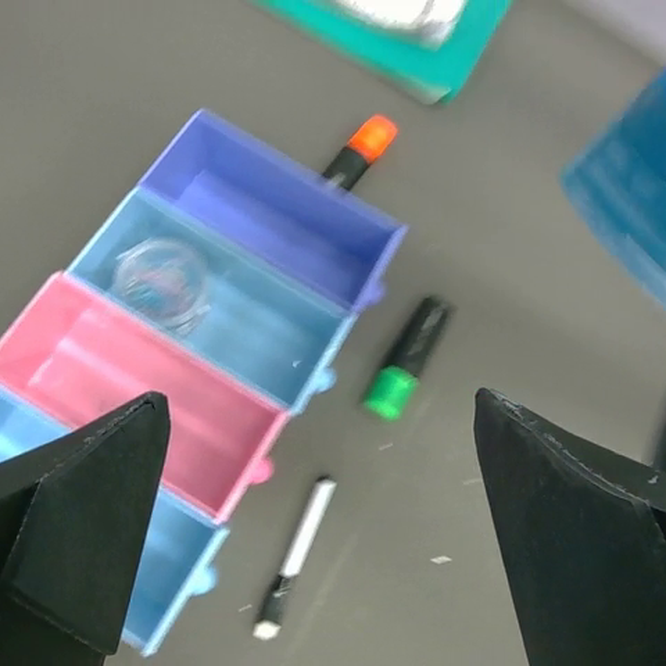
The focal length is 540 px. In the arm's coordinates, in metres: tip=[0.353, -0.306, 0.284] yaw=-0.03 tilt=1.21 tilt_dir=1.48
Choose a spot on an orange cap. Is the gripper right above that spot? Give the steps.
Orange cap: pixel (378, 132)
Going straight down, the gripper lands at: (269, 470)
Offset right in the image ≈ 0.083 m
Offset up in the image ≈ 0.281 m
Image right, in the arm's axes = (cos(yaw), sin(yaw)) = (cos(-0.03), sin(-0.03)) = (1.000, -0.030)
Image up, in the arm's axes = (-sin(yaw), cos(yaw)) = (0.030, 1.000)
Move = offset right * image right + offset up * image up = 0.083 * (1.000, -0.030) + 0.281 * (0.030, 1.000) = (0.091, 0.279) m
Goal = tip + move = (0.353, -0.306) + (0.091, 0.279) = (0.444, -0.027) m
Length of the move = sqrt(0.091^2 + 0.279^2) = 0.293 m
Lined up (within 0.02 m)? 0.293 >= 0.02, so no
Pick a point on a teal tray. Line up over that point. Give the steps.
Teal tray: pixel (429, 72)
Going straight down, the gripper lands at: (269, 470)
Offset right in the image ≈ 0.133 m
Offset up in the image ≈ 0.356 m
Image right, in the arm's axes = (cos(yaw), sin(yaw)) = (cos(-0.03), sin(-0.03)) = (1.000, -0.030)
Image up, in the arm's axes = (-sin(yaw), cos(yaw)) = (0.030, 1.000)
Move = offset right * image right + offset up * image up = 0.133 * (1.000, -0.030) + 0.356 * (0.030, 1.000) = (0.144, 0.352) m
Goal = tip + move = (0.353, -0.306) + (0.144, 0.352) = (0.497, 0.046) m
Length of the move = sqrt(0.144^2 + 0.352^2) = 0.380 m
Lined up to begin with (within 0.02 m)? 0.380 >= 0.02, so no
